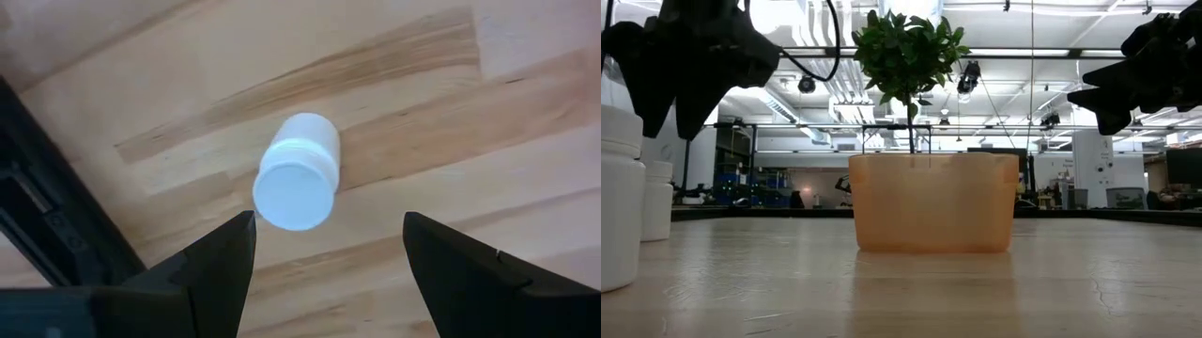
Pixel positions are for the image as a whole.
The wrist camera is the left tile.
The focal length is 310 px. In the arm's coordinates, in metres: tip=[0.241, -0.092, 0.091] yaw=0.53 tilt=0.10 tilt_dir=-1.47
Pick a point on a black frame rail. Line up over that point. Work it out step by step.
Black frame rail: pixel (47, 225)
Spot straight below the gripper: (329, 180)
Gap right in the picture ≈ -0.217 m
Gap up in the picture ≈ -0.074 m
Picture right, in the arm's axes = (cos(yaw), sin(yaw)) = (cos(0.53), sin(0.53)) = (0.863, 0.506)
Picture up, in the arm's axes = (-sin(yaw), cos(yaw)) = (-0.506, 0.863)
Move = gap right × picture right + gap up × picture up = -0.217 × (0.863, 0.506) + (-0.074) × (-0.506, 0.863) = (-0.150, -0.174) m
Goal = tip + move = (0.241, -0.092) + (-0.150, -0.174) = (0.091, -0.266) m
Length of the move = √((-0.150)² + (-0.174)²) = 0.230 m
Lined up before moving (within 0.02 m)? 0.230 ≥ 0.02, so no
